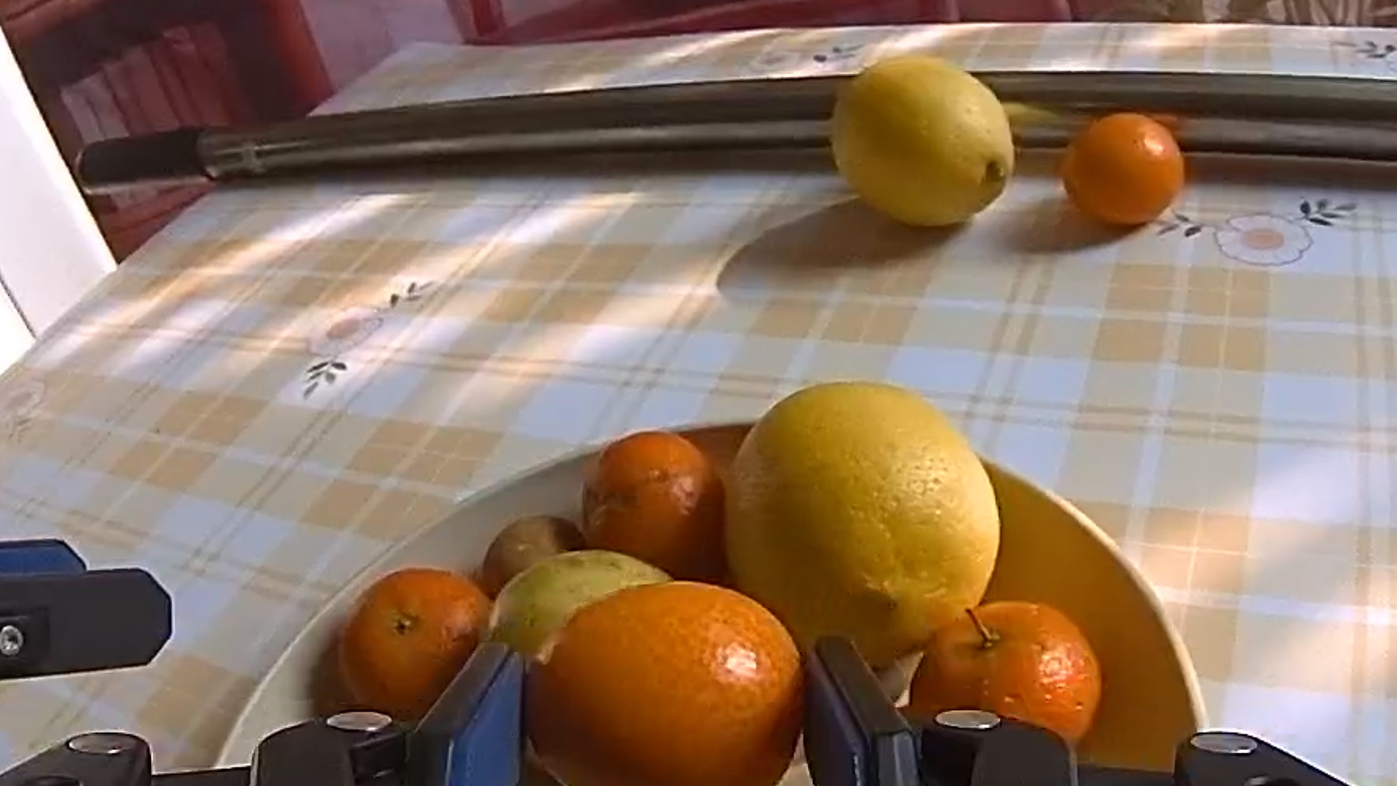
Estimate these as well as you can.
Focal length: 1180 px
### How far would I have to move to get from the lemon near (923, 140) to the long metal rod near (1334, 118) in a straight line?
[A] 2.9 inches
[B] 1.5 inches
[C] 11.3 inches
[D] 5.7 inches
D

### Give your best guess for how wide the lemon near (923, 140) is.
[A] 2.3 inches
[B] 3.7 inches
A

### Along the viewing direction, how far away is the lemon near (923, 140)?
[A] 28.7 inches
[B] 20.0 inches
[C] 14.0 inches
C

